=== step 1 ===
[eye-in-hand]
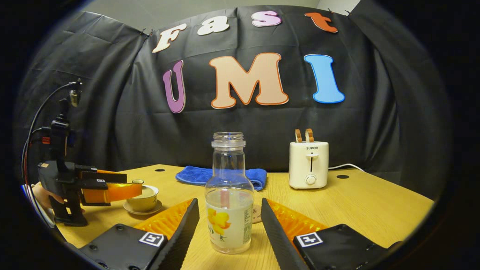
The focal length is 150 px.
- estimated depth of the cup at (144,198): 0.234m
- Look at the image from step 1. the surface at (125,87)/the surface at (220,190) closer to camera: the surface at (220,190)
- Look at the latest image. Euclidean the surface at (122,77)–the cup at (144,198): 1.342m
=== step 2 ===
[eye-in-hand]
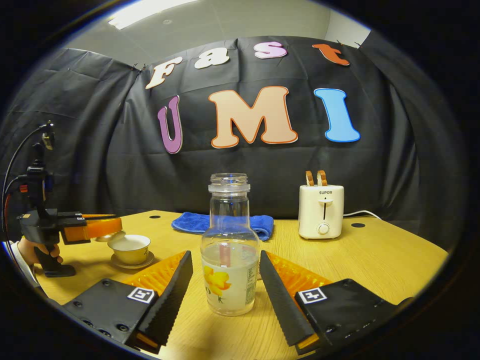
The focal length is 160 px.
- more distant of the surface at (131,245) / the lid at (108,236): the surface at (131,245)
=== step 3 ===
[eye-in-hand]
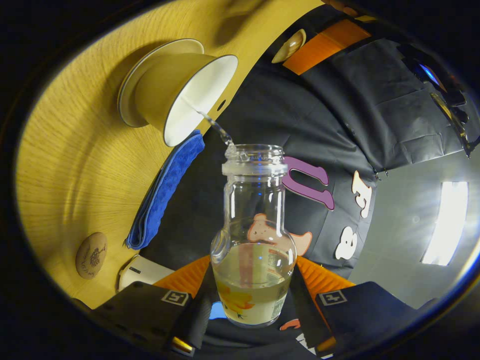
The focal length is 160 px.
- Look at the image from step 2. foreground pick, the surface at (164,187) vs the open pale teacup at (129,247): the open pale teacup at (129,247)
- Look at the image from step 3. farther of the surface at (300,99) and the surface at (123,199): the surface at (300,99)
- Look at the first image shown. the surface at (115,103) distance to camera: 0.934m
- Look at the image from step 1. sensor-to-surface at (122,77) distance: 0.935m
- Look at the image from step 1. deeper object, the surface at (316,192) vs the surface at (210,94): the surface at (210,94)
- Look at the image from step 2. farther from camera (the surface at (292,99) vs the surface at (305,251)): the surface at (292,99)
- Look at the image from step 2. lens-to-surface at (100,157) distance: 0.898m
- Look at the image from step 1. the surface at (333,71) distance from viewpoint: 0.548m
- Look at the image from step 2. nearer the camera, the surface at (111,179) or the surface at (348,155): the surface at (348,155)
